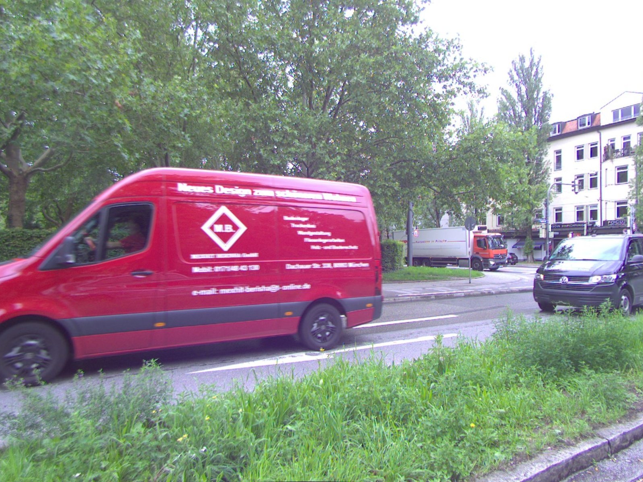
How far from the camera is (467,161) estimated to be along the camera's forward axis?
16767mm

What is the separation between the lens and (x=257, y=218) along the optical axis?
5.56 m

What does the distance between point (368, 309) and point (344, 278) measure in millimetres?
1008

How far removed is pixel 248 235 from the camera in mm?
5465

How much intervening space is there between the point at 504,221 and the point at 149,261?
69.0 metres

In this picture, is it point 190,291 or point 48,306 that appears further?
point 190,291

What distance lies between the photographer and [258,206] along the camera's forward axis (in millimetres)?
5631

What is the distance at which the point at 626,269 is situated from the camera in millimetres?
9624

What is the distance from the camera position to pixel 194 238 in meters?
5.12

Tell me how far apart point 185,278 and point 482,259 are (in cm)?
3127

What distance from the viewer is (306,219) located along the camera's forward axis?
5965 mm

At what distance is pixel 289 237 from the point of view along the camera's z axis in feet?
19.0

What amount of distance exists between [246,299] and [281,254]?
2.63 ft

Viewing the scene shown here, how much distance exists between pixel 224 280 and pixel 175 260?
68cm

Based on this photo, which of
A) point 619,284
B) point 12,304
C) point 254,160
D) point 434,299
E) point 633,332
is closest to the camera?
point 12,304

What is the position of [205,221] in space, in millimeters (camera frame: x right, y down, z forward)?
(-1548, -242, 5217)

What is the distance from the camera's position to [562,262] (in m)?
10.4

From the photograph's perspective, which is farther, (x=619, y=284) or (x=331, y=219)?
(x=619, y=284)

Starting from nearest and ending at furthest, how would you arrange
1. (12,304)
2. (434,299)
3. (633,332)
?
(12,304), (633,332), (434,299)

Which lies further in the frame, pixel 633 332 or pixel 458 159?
pixel 458 159

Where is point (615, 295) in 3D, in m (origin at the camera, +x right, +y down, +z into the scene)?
(6.78, 1.20, 9.31)

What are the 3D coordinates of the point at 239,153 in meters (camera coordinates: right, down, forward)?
(-3.52, -3.58, 16.83)

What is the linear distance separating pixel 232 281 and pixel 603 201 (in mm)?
62035
